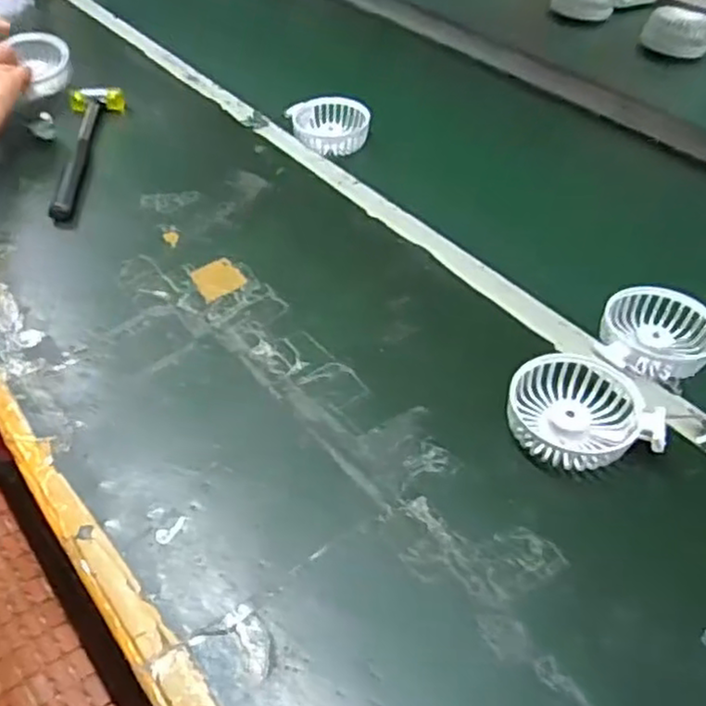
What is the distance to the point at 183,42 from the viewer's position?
8.008 feet

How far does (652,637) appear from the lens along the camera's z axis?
42.5 cm

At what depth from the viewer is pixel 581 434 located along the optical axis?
0.51 m

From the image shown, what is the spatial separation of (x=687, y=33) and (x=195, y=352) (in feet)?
2.81

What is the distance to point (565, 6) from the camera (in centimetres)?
115.8

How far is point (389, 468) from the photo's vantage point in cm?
49.6

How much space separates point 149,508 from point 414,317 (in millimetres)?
280

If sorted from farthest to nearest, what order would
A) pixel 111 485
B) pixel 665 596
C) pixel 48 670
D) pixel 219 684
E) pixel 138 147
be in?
1. pixel 138 147
2. pixel 48 670
3. pixel 111 485
4. pixel 665 596
5. pixel 219 684

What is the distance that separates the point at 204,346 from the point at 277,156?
28.9cm

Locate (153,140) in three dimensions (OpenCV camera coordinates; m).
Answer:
(-0.232, -0.244, 0.799)

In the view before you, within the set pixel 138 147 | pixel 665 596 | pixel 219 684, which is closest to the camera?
pixel 219 684

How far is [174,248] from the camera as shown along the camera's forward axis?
66.9cm

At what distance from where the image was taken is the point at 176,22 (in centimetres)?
240.3

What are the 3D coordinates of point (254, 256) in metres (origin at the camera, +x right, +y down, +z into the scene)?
(-0.095, -0.091, 0.660)

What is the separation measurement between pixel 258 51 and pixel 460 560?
2.32 metres

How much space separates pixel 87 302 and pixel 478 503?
0.39 meters

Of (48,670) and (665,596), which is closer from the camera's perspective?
(665,596)

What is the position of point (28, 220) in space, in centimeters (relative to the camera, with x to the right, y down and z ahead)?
(-34.1, -14.0, 70.6)

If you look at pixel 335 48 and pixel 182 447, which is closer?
pixel 182 447

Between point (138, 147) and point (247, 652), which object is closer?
point (247, 652)

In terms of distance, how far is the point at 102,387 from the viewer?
55.2 cm

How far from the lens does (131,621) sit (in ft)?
1.34

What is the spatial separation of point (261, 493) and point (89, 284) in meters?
0.29
